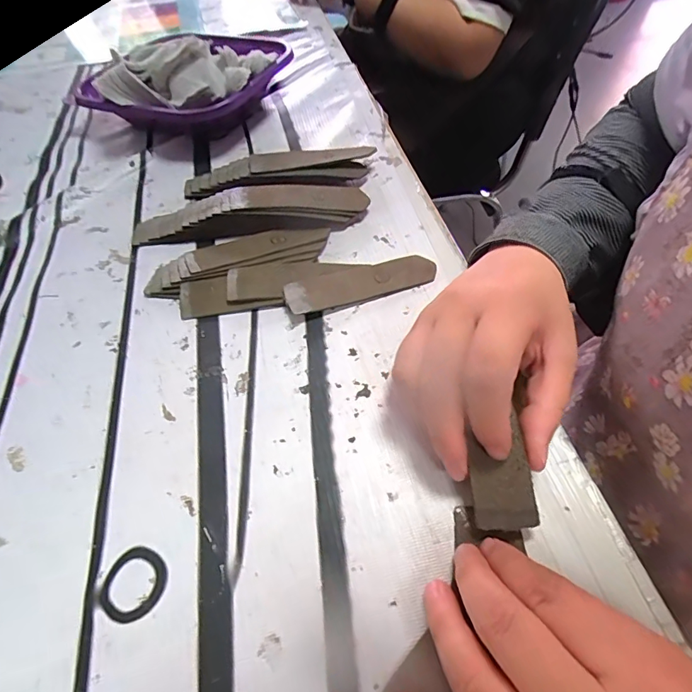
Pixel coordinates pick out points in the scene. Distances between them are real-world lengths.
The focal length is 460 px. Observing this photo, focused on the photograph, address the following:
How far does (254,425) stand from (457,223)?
1108 millimetres

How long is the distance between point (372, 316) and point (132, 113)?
314 millimetres

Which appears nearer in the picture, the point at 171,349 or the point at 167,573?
the point at 167,573

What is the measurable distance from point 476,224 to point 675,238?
1120 mm

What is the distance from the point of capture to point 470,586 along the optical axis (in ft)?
0.579

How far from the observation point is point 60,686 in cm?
18.7

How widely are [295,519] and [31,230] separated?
32.6 cm

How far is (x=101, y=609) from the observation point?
0.668 feet

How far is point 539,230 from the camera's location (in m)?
0.273

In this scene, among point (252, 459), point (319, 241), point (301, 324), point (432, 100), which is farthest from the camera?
point (432, 100)

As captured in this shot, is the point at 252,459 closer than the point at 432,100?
Yes

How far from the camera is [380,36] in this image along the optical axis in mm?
629

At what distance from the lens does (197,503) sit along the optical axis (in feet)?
0.766

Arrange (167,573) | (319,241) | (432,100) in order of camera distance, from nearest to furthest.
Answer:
(167,573) < (319,241) < (432,100)

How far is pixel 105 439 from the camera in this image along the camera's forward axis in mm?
258

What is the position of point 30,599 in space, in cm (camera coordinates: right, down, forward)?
(-14.3, 11.5, 20.9)

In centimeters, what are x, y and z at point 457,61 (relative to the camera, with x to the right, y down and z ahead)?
(15.5, -39.5, 64.0)

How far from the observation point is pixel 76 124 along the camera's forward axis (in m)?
0.503

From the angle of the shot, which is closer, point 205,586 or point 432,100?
point 205,586

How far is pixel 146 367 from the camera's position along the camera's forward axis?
0.947ft

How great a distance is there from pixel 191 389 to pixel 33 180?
0.964 ft

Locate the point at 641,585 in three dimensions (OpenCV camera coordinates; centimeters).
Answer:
(12.9, 10.5, 20.1)

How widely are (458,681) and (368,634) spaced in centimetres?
4.7
